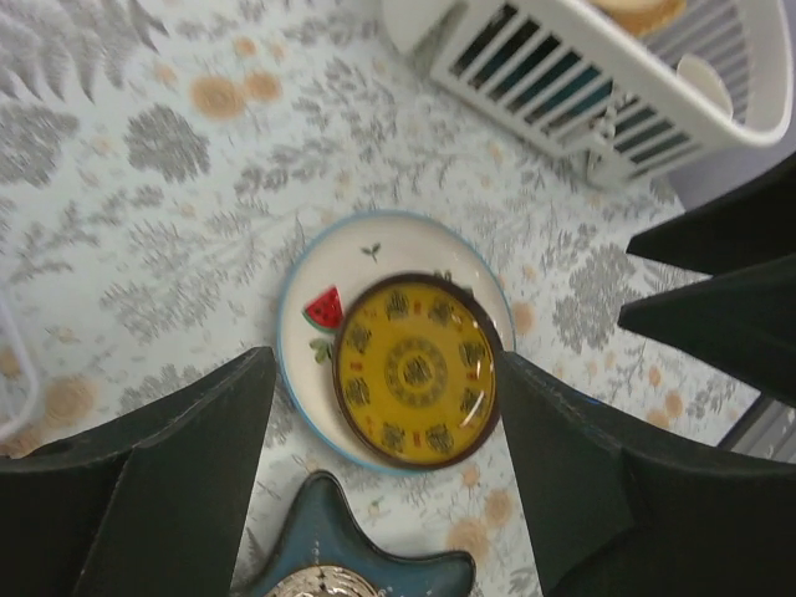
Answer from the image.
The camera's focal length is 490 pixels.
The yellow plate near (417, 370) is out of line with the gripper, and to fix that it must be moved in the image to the left.
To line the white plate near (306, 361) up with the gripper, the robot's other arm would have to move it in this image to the right.
